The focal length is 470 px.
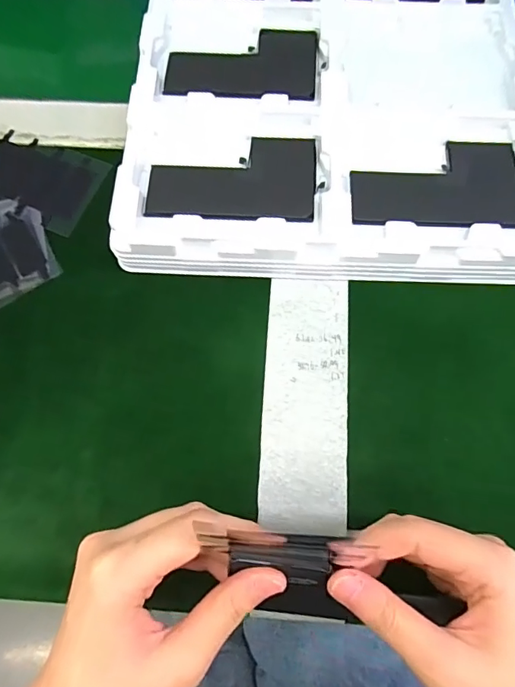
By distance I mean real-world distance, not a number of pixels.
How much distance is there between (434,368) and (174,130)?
229 mm

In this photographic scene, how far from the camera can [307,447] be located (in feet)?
0.904

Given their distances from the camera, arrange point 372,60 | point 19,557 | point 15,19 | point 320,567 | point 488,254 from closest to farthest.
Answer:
point 320,567 < point 19,557 < point 488,254 < point 372,60 < point 15,19

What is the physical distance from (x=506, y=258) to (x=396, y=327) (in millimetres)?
75

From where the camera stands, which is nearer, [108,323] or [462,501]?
[462,501]

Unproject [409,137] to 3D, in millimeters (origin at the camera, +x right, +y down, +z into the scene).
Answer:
(102, -138, 318)

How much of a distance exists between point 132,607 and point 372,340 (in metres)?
0.195

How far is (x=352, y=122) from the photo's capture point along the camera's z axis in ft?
1.049

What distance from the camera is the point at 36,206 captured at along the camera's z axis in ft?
1.093

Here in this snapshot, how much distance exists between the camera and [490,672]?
0.597 feet

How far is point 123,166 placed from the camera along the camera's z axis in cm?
30.4

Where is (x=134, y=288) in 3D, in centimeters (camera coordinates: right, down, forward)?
(-8.1, -3.6, 31.2)

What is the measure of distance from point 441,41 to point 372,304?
20.7cm

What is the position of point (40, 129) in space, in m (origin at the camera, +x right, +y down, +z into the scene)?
(-0.161, -0.159, 0.351)

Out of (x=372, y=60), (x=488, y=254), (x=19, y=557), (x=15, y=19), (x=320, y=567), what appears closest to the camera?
(x=320, y=567)

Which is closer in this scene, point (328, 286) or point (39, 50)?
point (328, 286)

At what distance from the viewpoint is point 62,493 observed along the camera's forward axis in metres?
0.267

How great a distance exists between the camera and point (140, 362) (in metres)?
0.292

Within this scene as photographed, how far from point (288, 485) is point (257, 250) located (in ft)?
0.454

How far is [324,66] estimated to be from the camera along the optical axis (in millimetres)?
335

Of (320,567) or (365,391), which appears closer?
(320,567)

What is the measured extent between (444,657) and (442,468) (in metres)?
0.108

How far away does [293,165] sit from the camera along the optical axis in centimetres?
31.2
